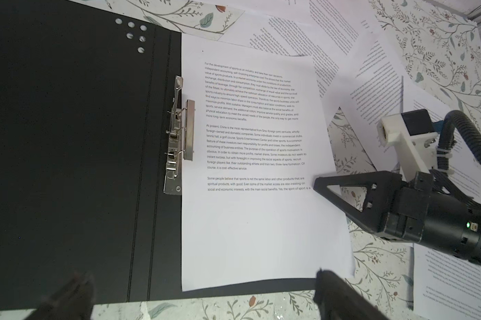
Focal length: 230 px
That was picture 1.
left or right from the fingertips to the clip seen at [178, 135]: left
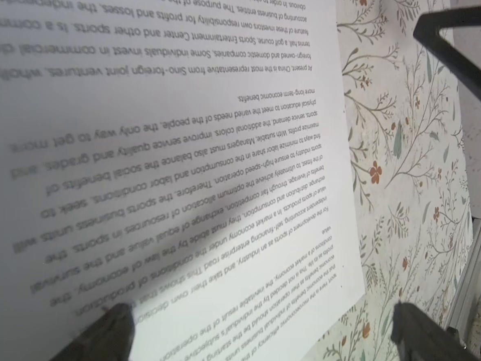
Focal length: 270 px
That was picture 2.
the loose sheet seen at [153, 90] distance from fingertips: 8.7 cm
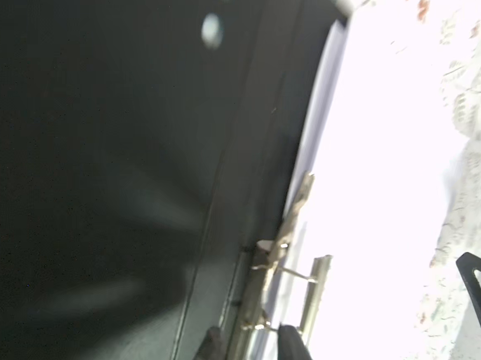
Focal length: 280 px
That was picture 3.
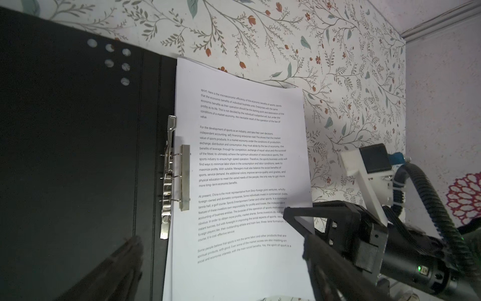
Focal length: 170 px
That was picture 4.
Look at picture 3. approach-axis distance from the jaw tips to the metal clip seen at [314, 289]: 3.0 cm
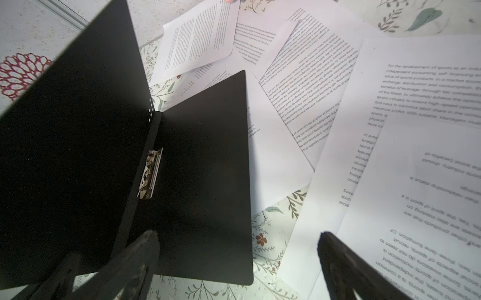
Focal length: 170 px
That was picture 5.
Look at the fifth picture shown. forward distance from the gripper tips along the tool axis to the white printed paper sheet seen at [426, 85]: 11.8 cm
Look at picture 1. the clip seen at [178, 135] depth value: 27.4 cm
